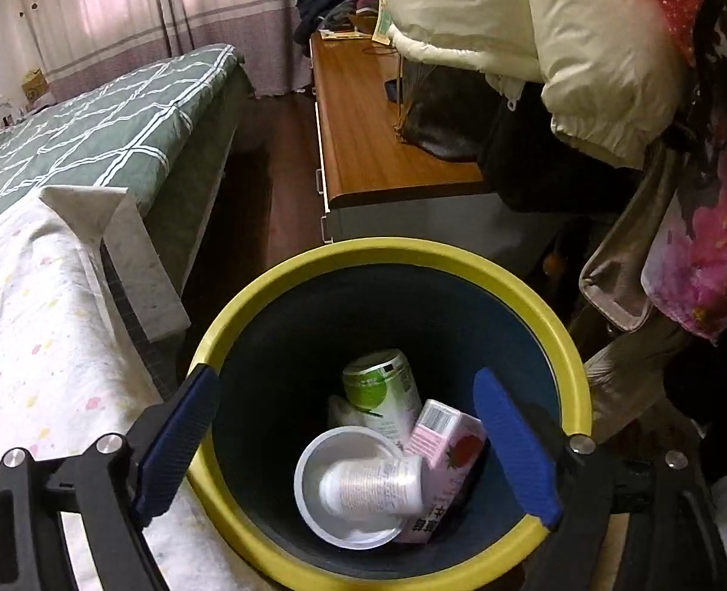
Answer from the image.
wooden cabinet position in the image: 367,132
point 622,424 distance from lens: 35.5 centimeters
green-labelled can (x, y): 385,390
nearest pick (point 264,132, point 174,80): Point 174,80
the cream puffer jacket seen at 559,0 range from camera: 14.0 centimeters
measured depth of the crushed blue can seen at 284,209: Not in the image
